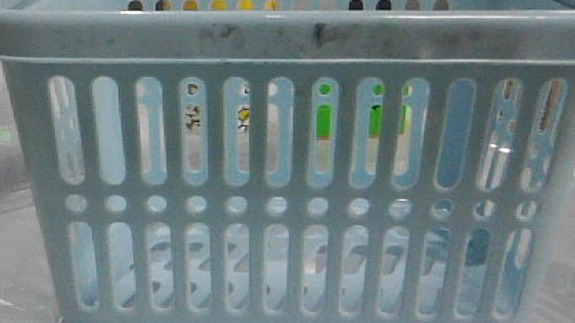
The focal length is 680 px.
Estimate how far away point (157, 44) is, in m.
0.264
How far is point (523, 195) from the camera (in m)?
0.310
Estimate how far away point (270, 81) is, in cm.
28.8
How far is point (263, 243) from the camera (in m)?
0.327
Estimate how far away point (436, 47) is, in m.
0.261
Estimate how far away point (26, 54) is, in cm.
26.7
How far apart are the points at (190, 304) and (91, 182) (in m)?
0.083
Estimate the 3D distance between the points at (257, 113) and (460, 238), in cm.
11.5
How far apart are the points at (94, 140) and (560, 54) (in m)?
0.196
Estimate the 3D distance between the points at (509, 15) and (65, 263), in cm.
23.2
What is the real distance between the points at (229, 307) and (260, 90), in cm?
11.9
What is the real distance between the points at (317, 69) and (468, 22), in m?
0.062
